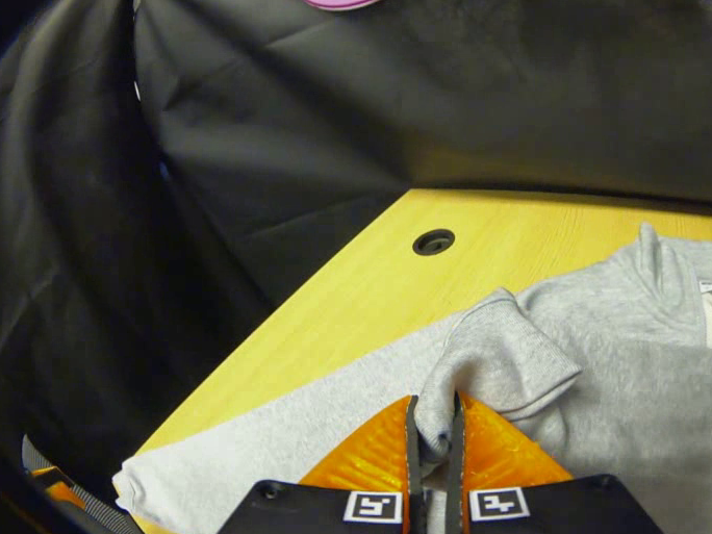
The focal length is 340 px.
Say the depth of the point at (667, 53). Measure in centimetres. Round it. 14
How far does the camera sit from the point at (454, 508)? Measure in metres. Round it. 0.06
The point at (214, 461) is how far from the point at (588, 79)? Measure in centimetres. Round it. 54
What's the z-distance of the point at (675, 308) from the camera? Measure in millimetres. 160
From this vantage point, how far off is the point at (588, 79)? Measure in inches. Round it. 9
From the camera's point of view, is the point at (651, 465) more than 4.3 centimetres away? yes
